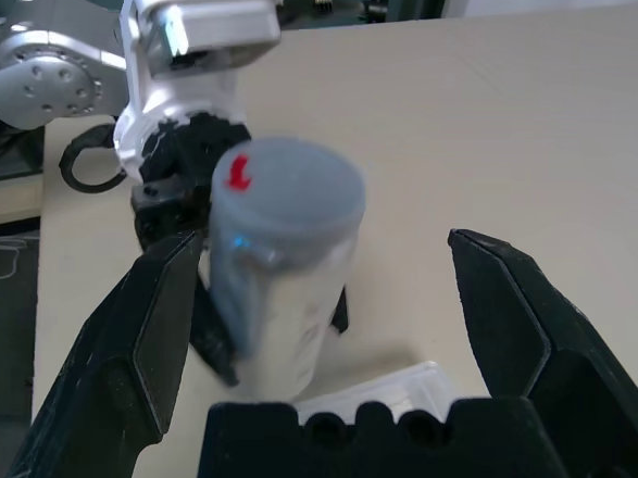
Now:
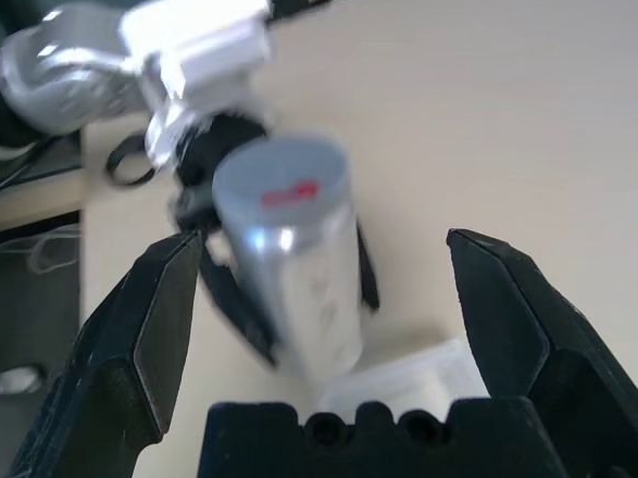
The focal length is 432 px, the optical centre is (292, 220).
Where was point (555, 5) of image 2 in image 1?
[509, 57]
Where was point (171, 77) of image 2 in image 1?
moved
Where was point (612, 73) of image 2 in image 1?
[559, 121]
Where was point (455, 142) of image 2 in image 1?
[422, 173]
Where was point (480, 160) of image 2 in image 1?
[445, 191]
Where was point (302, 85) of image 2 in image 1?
[275, 107]
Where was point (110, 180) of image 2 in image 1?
[70, 187]
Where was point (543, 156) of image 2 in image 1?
[502, 192]
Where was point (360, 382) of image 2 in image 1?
[330, 406]
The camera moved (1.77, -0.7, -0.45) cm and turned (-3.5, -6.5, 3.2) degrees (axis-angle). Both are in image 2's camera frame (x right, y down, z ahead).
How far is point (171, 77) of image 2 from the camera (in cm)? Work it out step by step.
Match in image 1: it moved, so can't triangulate
Depth: about 17.5 cm
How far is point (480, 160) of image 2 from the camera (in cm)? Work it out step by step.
Match in image 1: (445, 191)
Lens distortion: small
Without the rotation = (445, 191) rotated by (3.5, 6.5, -3.2) degrees = (501, 152)
Shift in x = 501 - 480 = 21 px
Pixels from centre = 501 - 292 = 209 px
Depth = (focal length * move right - pixels from centre * move ahead) / shift = (432 * 1.77 - 209 * (-0.45)) / 21 = (764.64 - (-94.05)) / 21 = 858.69 / 21 = 40.9 cm
